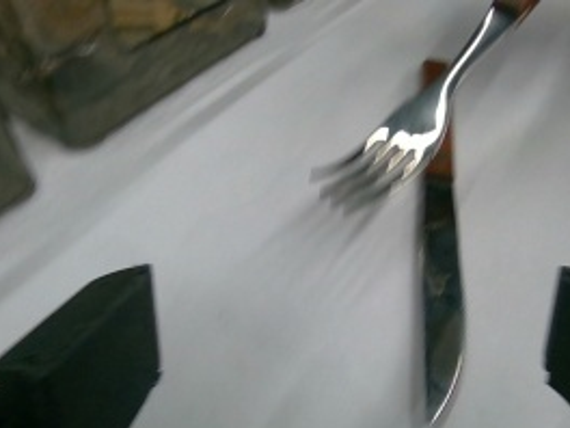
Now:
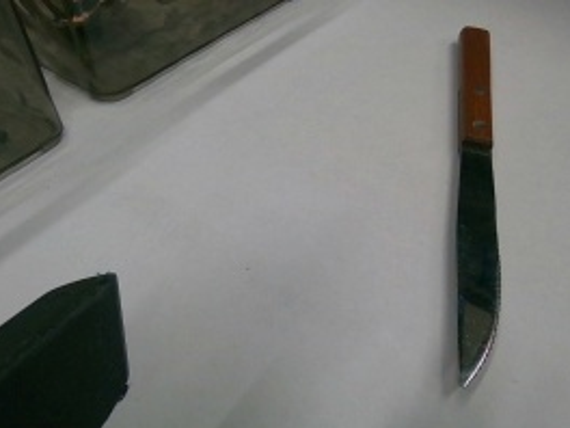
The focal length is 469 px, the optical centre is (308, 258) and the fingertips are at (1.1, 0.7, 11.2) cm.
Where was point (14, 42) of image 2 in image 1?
out of view
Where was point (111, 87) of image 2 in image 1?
[81, 137]
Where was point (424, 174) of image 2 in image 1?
[389, 209]
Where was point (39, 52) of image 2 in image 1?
[10, 103]
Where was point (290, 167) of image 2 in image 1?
[259, 209]
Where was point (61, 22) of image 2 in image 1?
[29, 73]
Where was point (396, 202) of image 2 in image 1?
[362, 239]
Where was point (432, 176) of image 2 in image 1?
[397, 210]
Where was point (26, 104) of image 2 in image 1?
out of view
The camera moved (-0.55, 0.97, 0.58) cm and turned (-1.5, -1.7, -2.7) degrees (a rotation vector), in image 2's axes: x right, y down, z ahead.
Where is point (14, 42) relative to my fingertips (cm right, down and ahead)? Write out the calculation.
In image 1: out of view, so can't triangulate
Depth ≈ 15.1 cm
Right of the camera = (x - centre x) × depth / focal length = (14 - 308) × 15.1 / 469 = -9.5 cm
Down from the camera = (y - centre y) × depth / focal length = (42 - 258) × 15.1 / 469 = -7.0 cm
From the fingertips = (right, down, depth) - fingertips = (-9.5, -7.0, 15.1) - (1.1, 0.7, 11.2) = (-10.6, -7.7, 3.9) cm
Would closing now pinch that exact spot? no
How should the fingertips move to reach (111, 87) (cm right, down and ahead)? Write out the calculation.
In image 1: (81, 137)
Lens distortion: small
With the camera's turn undone = (81, 137) rotated by (1.5, 1.7, 2.7) degrees = (103, 115)
Disparity in y = 115 - 87 = 28 px
Pixels from centre = 115 - 258 = -143 px
Depth = (focal length × move down - pixels from centre × move ahead) / disparity = (469 × 0.97 - (-143) × 0.58) / 28 = (454.93 - (-82.94)) / 28 = 537.87 / 28 = 19.2 cm
Right of the camera = (x - centre x) × depth / focal length = (111 - 308) × 19.2 / 469 = -8.1 cm
Down from the camera = (y - centre y) × depth / focal length = (87 - 258) × 19.2 / 469 = -7.0 cm
From the fingertips = (right, down, depth) - fingertips = (-8.1, -7.0, 19.2) - (1.1, 0.7, 11.2) = (-9.2, -7.7, 8.0) cm
Would closing now pinch that exact spot? no
